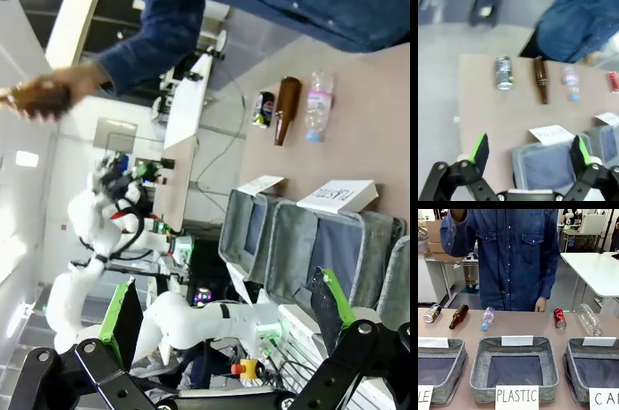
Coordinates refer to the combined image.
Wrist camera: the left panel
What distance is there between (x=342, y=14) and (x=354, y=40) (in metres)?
0.083

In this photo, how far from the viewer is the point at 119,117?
5274 millimetres

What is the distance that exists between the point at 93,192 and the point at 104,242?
17.7cm

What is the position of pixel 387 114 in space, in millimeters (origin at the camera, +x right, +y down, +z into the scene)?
(340, -172, 527)

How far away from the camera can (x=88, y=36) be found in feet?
16.507

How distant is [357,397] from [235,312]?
470 mm

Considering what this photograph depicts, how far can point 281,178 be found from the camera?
2.752 feet

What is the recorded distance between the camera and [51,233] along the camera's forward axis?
5.058 metres

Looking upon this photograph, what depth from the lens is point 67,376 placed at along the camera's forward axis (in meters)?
0.089

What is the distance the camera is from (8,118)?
9.738 feet

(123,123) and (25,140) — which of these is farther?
(123,123)

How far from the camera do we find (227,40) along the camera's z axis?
4.556 metres

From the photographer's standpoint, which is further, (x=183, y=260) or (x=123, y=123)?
(x=123, y=123)

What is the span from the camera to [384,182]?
0.522 m

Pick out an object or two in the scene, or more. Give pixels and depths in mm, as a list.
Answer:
- basket marked CAN (408, 273): 381 mm

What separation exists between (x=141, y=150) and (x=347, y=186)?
16.636 feet

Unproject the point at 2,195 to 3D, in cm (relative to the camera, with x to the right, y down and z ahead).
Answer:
(-223.8, -10.3, 312.9)

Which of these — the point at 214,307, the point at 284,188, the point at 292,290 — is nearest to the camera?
the point at 292,290
